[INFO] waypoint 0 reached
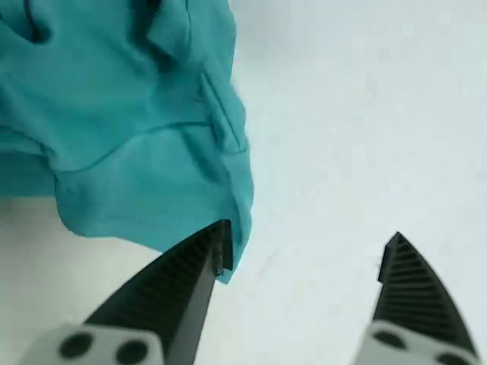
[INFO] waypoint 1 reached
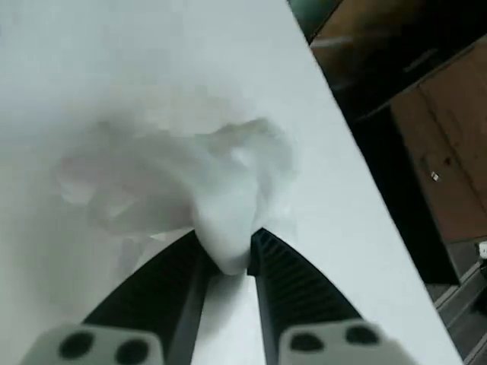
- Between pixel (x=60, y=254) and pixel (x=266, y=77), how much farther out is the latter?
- 13.0 cm.
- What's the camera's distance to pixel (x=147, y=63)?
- 33.4 cm.
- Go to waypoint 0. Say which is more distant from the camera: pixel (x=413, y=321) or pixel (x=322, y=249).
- Pixel (x=322, y=249).
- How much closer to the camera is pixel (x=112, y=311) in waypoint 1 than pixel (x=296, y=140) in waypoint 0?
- 12.6 cm.
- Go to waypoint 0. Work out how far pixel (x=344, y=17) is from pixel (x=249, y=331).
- 21.3 cm.
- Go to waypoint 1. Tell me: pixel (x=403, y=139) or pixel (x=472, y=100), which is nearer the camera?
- Pixel (x=472, y=100).
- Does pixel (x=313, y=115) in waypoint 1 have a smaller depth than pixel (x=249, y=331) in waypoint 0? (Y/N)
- N.
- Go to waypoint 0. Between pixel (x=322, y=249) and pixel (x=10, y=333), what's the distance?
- 21.9 cm.
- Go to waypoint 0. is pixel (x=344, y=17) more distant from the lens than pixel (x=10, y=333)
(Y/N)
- N.
